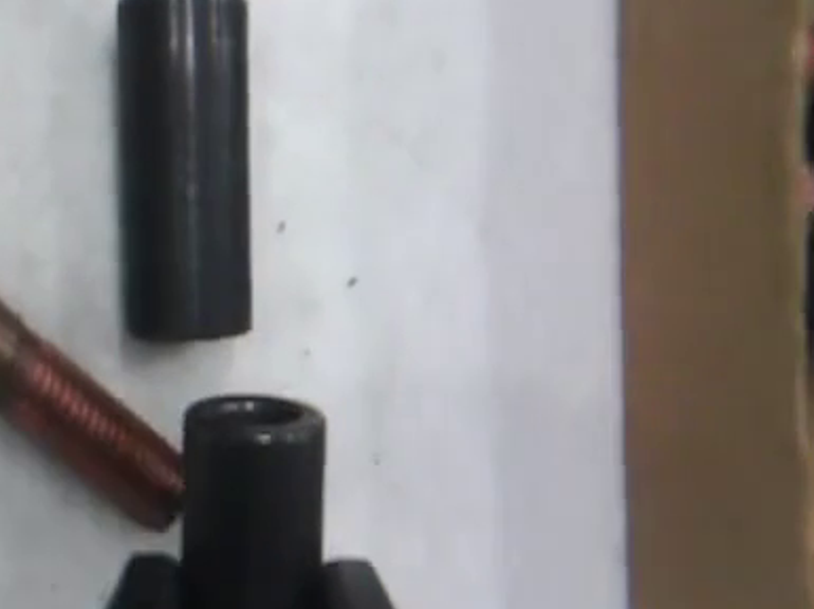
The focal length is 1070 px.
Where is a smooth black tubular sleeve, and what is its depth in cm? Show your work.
Position in the image: (248, 472)
Opposite edges: (181, 597), (319, 599)
Size in pixels = sqrt((319 - 181)^2 + (599 - 597)^2) = 138 px
True size ≈ 1.5 cm
Distance from the camera = focal length * true size / size in pixels = 1070 * 1.5 / 138 = 11.6 cm
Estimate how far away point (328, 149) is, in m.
0.173
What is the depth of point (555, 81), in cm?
19.1
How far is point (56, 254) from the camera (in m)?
0.156
